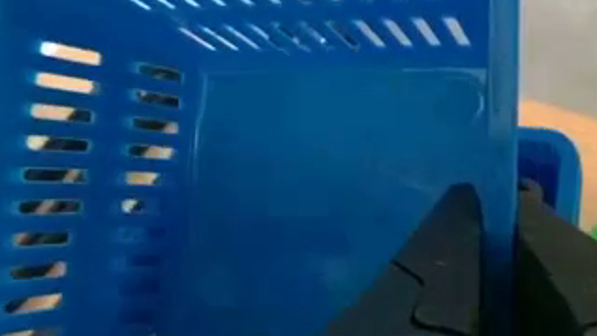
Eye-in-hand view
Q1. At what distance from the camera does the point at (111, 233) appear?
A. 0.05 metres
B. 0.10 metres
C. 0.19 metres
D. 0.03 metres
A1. C

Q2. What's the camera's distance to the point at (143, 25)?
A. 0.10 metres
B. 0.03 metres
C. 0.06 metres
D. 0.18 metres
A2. D

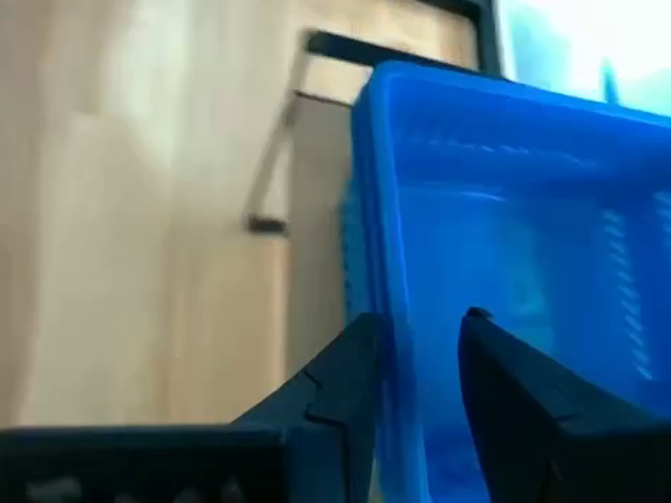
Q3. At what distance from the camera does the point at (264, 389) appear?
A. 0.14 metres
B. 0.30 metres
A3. B

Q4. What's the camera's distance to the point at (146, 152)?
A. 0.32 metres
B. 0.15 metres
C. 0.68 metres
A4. A

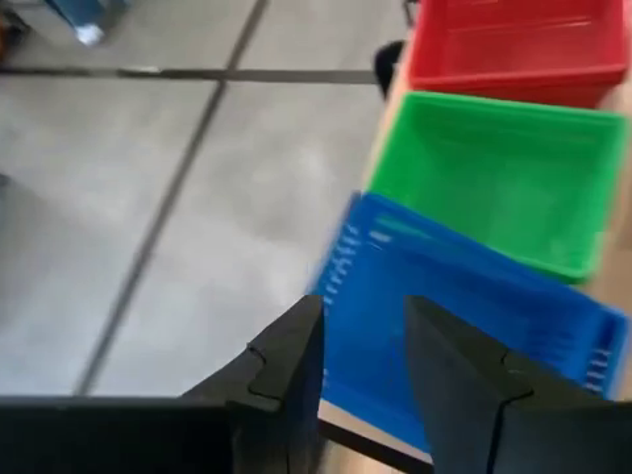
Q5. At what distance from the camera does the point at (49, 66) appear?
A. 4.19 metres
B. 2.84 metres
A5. B

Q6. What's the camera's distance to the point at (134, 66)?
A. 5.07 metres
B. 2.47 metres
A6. B

